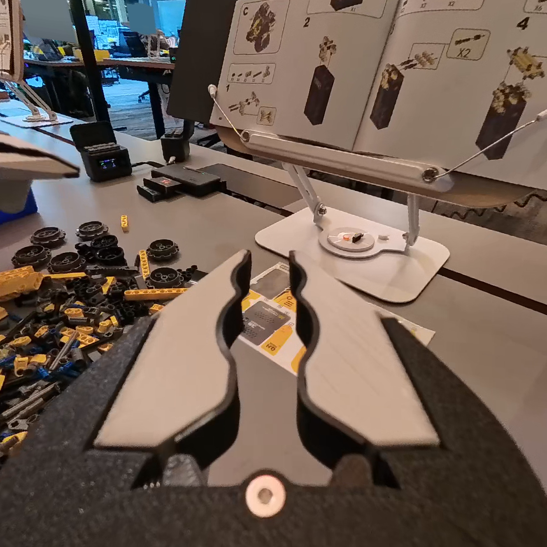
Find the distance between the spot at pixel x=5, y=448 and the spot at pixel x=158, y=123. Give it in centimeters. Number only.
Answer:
359.3
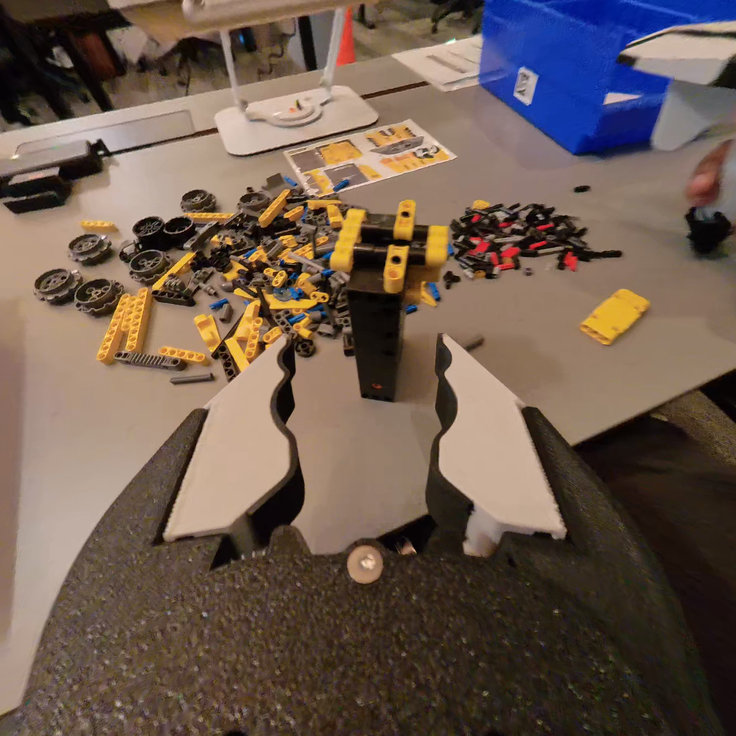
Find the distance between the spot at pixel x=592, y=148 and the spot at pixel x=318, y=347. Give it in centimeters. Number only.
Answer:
41.9
